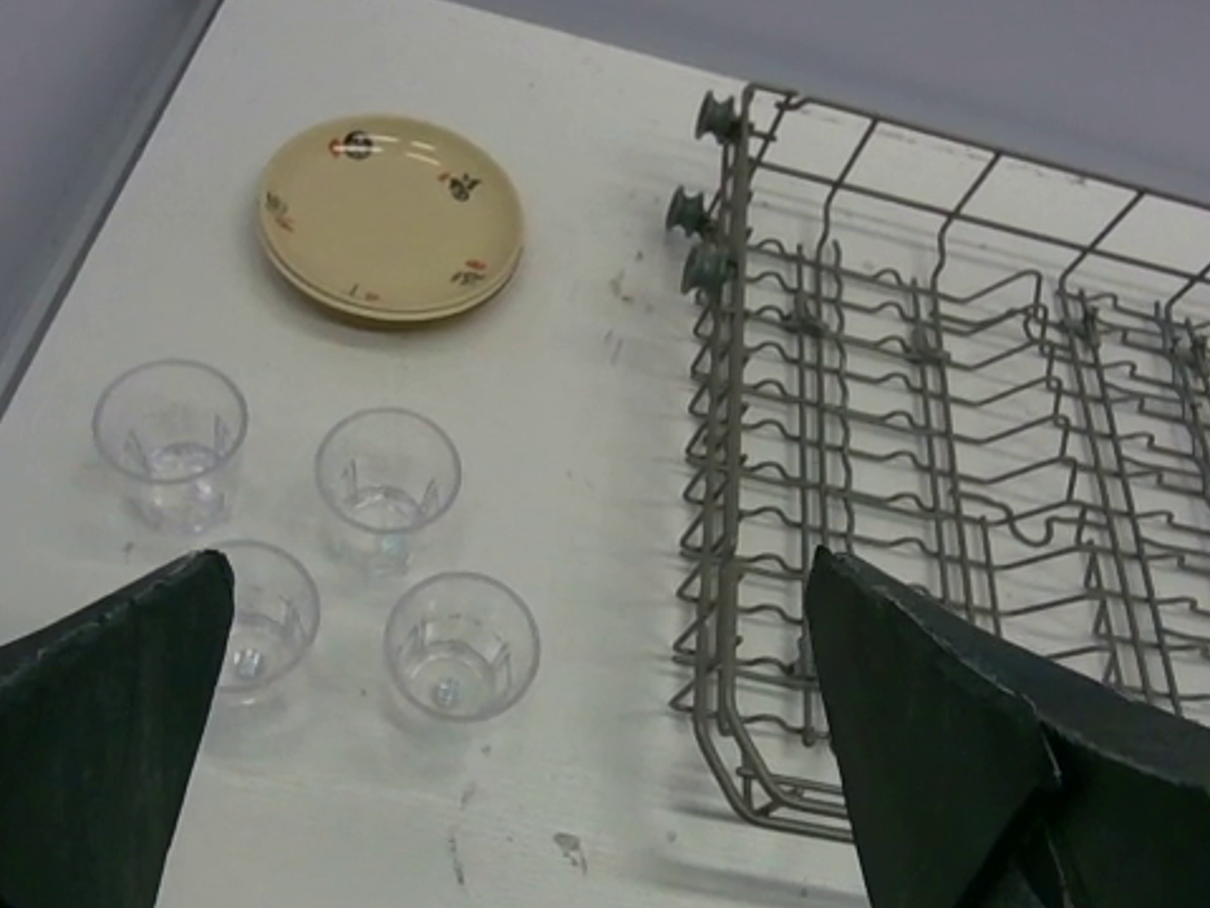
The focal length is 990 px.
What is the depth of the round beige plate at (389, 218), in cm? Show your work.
Physical span ≈ 14.9 cm
Edge pixels: (260, 219), (520, 219)
Span in pixels = 520 − 260 = 260 px
Distance from the camera = focal length × physical span / span in pixels = 990 × 14.9 / 260 = 56.7 cm
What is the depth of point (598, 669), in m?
0.476
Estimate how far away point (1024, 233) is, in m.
0.689
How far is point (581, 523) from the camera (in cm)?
51.5
